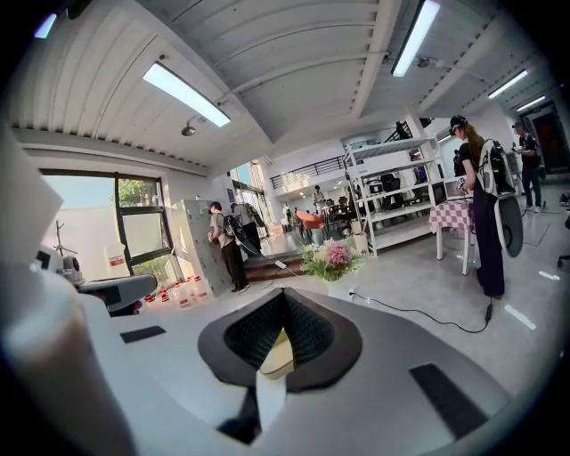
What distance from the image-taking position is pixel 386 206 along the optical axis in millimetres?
2578

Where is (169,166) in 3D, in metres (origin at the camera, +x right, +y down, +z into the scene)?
(-2.330, -1.159, 2.049)

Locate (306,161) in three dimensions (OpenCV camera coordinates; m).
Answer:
(0.724, -2.305, 4.578)

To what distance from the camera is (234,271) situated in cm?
217.8

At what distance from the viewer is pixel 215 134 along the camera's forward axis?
6.572 ft

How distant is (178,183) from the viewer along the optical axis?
2302 mm

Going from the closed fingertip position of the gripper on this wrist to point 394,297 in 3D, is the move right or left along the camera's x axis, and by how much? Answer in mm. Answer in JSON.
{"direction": "right", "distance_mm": 1107}

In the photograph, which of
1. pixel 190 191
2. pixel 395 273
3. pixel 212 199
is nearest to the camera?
pixel 395 273

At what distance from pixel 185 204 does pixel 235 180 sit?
278.2cm

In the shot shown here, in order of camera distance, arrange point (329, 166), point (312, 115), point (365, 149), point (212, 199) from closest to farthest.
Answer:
point (365, 149)
point (312, 115)
point (212, 199)
point (329, 166)

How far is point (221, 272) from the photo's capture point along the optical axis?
2.37 meters

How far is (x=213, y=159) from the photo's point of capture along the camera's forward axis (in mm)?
2837

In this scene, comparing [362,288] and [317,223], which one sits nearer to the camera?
[362,288]

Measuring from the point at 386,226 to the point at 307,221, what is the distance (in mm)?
1929

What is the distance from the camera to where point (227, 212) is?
3.69 metres

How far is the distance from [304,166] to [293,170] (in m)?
0.41

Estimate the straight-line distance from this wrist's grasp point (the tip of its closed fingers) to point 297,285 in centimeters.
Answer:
204.5

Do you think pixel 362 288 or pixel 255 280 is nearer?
pixel 362 288

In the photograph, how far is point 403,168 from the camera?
1.94m

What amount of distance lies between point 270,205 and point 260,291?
348.7cm

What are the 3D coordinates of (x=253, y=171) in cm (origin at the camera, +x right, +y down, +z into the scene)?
(-129.4, -208.3, 491.7)

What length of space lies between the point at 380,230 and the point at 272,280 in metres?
2.48

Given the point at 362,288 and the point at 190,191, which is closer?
the point at 362,288

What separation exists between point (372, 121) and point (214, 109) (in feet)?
9.66

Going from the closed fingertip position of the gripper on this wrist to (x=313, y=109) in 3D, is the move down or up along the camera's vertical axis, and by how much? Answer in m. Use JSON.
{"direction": "up", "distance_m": 2.192}

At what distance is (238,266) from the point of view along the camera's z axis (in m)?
2.22

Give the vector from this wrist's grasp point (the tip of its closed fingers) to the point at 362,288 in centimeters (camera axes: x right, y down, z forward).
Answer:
(92.1, 71.4, 131.9)
